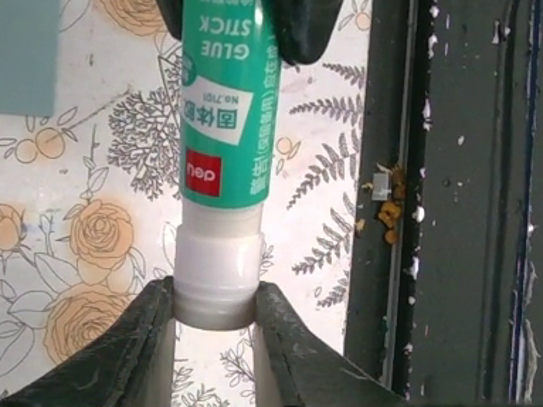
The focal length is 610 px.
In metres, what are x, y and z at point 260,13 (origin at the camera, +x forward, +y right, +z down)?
(0.107, -0.002, -0.033)

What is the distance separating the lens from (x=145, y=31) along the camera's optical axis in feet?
0.851

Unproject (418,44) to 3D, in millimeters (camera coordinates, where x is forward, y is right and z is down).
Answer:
(308, 72, -78)

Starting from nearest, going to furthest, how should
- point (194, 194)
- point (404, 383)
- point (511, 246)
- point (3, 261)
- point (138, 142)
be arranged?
point (194, 194), point (3, 261), point (138, 142), point (404, 383), point (511, 246)

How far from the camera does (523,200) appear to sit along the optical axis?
318 millimetres

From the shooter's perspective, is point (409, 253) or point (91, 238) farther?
point (409, 253)

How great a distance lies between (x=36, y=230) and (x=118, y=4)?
101 mm

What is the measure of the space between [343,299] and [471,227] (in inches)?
3.01

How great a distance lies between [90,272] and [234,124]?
6.08 inches

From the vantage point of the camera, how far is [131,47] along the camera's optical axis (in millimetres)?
257

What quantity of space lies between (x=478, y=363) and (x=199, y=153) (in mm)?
237

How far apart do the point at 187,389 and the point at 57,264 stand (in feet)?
0.251

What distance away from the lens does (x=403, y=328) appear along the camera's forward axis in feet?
0.971

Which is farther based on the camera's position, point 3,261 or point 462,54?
point 462,54

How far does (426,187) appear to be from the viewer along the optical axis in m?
0.301

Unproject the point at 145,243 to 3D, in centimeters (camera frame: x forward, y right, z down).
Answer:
(25.4, -5.4, 1.7)

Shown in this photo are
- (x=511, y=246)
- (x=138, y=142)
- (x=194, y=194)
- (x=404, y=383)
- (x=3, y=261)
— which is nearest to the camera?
(x=194, y=194)

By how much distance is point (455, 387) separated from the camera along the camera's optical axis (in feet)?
0.986

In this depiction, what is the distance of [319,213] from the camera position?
282 millimetres

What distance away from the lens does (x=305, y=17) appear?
0.107m

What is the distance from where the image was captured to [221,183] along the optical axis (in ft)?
0.392

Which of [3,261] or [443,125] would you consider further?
[443,125]
